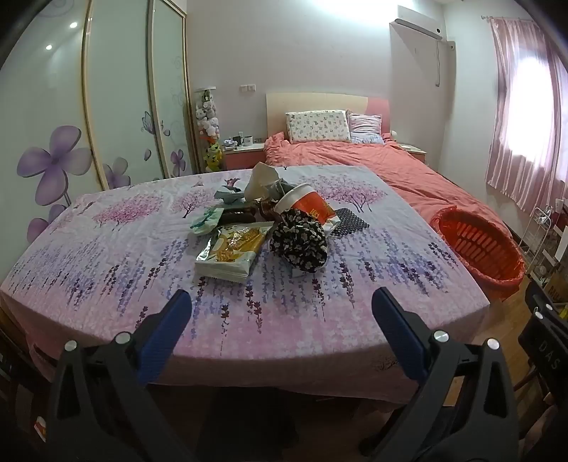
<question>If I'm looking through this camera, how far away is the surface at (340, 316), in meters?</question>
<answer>0.23 metres</answer>
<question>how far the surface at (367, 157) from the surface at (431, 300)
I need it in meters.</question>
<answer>1.71 metres</answer>
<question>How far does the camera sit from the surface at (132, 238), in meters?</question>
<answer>0.37 metres</answer>
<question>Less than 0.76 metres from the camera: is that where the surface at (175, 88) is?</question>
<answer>No</answer>
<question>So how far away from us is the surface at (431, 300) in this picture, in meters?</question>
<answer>0.23 metres</answer>
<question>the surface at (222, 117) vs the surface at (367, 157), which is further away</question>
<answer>The surface at (222, 117)</answer>
